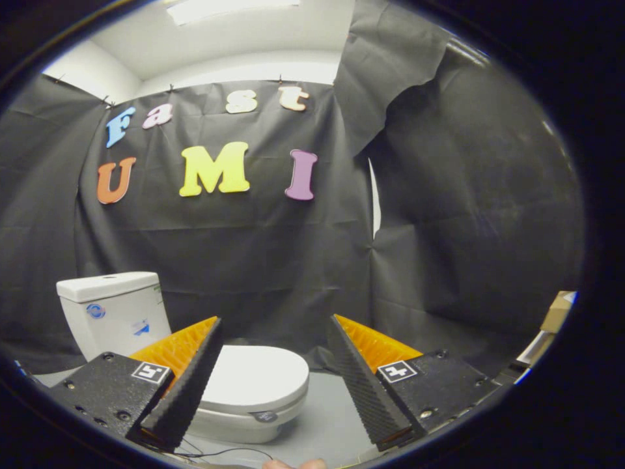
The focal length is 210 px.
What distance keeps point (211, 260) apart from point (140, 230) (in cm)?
46.6

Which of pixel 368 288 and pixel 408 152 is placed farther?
pixel 368 288

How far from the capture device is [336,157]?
3.477ft

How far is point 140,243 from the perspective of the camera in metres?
0.867

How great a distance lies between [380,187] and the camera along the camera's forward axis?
35.46 inches

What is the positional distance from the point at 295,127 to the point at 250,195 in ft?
1.715

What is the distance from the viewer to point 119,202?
802 millimetres

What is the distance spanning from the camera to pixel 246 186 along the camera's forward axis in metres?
0.997

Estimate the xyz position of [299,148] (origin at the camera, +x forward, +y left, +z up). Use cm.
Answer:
(104.8, 5.7, 53.0)

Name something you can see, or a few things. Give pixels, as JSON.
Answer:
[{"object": "white toilet", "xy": [220, 383]}, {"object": "grey floor", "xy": [331, 423]}]

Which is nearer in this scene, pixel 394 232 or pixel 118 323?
pixel 118 323

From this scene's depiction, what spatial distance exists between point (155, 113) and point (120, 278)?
1196mm

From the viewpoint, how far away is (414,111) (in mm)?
540

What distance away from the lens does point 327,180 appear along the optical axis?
1074mm

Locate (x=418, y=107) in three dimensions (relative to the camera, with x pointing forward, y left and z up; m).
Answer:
(0.511, -0.394, 0.492)

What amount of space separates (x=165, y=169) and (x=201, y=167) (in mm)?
217

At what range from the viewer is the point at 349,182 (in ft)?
3.350

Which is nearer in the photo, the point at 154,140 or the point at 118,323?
the point at 118,323
